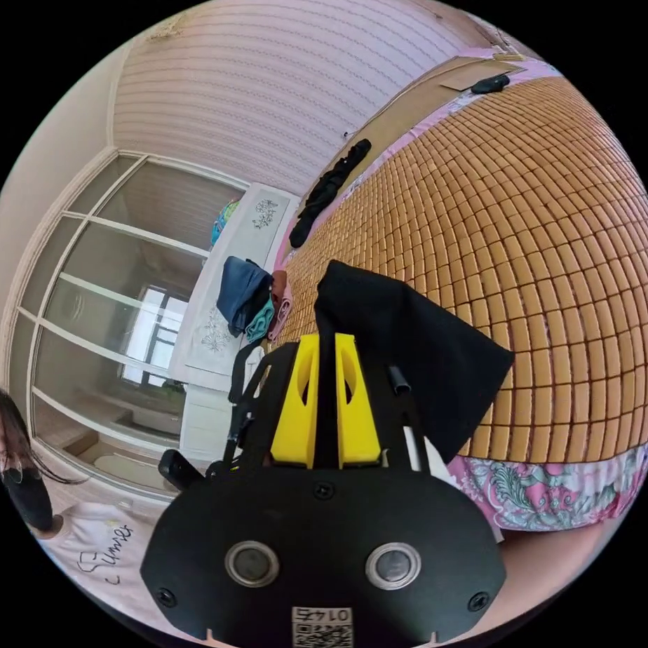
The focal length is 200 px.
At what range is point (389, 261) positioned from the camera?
44.9 centimetres

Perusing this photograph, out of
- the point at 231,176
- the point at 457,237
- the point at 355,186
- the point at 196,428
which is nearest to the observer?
the point at 457,237

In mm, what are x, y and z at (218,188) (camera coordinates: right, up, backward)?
(-1156, 1515, -1693)

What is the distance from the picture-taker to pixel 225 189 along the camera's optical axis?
5.685 ft

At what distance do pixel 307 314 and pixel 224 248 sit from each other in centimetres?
123.5

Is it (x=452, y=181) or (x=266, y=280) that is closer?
(x=452, y=181)

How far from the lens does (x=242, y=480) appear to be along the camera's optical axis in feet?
0.138

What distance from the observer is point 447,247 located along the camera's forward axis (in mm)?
312

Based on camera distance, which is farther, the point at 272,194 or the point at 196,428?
the point at 272,194

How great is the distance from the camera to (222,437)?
1256 millimetres

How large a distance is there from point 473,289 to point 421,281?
110mm

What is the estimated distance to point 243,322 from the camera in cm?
89.6

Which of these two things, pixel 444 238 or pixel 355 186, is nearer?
pixel 444 238

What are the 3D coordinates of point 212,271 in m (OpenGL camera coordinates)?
(-0.891, 0.427, -1.392)

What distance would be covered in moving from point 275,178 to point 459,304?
2289 millimetres

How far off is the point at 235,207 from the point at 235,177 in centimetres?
44.8

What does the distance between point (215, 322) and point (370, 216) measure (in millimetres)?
1244

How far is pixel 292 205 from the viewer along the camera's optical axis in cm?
189.4

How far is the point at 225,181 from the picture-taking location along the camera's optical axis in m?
1.687

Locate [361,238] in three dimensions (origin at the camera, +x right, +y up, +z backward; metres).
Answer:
(0.120, 0.276, -0.590)

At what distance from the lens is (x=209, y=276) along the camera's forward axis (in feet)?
4.506

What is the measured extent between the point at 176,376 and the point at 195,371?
14.8cm

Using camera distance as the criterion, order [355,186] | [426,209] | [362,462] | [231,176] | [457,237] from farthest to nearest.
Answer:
[231,176] → [355,186] → [426,209] → [457,237] → [362,462]
